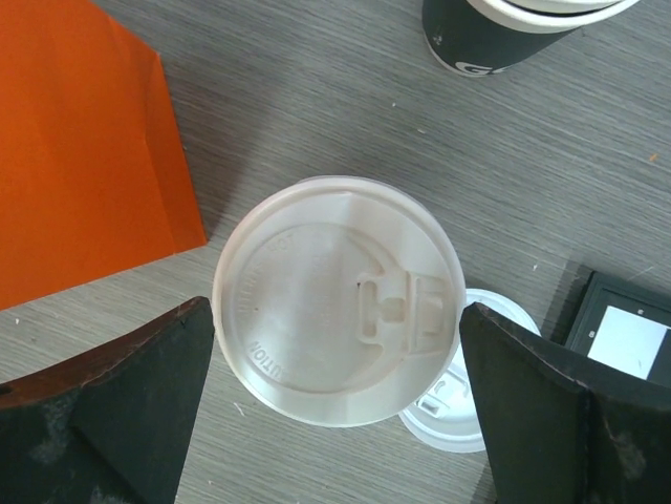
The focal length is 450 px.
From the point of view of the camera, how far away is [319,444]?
277mm

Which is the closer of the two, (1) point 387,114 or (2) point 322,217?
(2) point 322,217

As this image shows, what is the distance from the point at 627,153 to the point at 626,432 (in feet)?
0.81

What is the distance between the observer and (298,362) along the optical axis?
0.15 meters

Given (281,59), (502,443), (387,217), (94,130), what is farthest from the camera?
(281,59)

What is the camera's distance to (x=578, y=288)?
26.5 centimetres

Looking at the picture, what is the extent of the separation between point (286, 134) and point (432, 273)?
149mm

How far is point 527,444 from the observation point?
96mm

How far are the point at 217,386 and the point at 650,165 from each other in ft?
0.94

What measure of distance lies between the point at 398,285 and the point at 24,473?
10.9 cm

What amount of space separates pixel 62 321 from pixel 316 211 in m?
0.21

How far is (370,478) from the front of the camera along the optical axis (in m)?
0.28

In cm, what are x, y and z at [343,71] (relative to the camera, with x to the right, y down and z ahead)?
(0.5, -10.2, 25.9)

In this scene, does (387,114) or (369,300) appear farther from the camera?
(387,114)

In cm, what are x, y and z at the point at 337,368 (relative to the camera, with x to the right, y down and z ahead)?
(0.1, 3.9, 15.3)

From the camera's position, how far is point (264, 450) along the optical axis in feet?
0.91

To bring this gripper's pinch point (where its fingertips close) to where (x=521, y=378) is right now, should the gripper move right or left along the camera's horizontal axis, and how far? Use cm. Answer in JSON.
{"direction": "right", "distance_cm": 4.1}

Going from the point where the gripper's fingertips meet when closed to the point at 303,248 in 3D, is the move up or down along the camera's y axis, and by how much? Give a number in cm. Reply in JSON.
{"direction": "up", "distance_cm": 2.1}

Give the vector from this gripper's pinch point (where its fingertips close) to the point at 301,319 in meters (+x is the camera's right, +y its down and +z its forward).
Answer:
(-0.011, 0.003, 0.003)

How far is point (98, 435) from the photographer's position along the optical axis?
0.08 m

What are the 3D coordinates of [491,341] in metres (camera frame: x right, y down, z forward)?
(0.042, 0.024, 0.119)

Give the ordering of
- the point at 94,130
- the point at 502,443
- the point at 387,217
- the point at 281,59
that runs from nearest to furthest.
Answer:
the point at 502,443 → the point at 387,217 → the point at 94,130 → the point at 281,59

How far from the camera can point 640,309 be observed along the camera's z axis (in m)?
0.24

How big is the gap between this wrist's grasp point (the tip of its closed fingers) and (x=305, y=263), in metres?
0.02

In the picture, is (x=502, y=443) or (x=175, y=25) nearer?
(x=502, y=443)

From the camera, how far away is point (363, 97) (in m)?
0.26

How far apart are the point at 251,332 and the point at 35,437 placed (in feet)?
0.29
